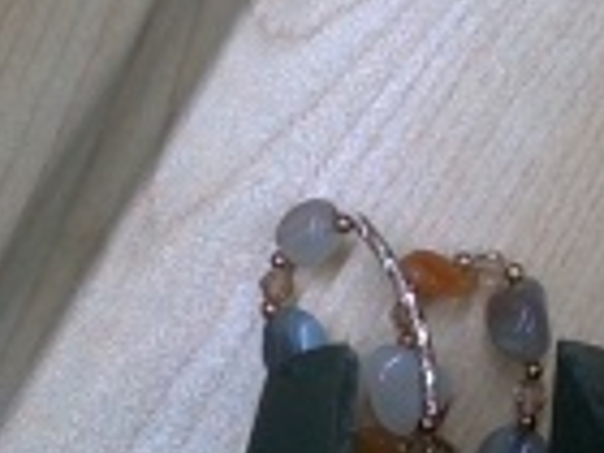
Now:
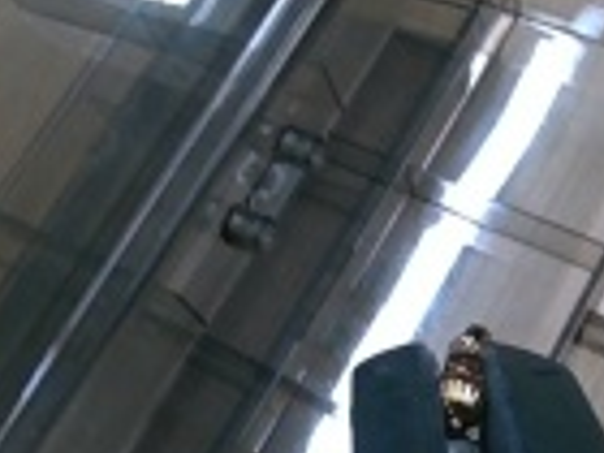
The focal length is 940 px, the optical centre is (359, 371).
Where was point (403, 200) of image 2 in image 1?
out of view
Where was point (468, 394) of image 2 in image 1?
moved
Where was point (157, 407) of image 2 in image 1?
out of view
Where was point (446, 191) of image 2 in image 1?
out of view
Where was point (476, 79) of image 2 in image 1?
out of view
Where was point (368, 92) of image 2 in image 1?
out of view
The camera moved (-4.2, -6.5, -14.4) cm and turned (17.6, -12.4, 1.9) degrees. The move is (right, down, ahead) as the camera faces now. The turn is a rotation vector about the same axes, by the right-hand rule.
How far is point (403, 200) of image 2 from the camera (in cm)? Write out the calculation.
Match in image 1: out of view, so can't triangulate
Depth ≈ 31.9 cm
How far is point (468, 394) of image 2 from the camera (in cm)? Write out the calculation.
Match in image 1: it moved, so can't triangulate
Depth ≈ 11.2 cm
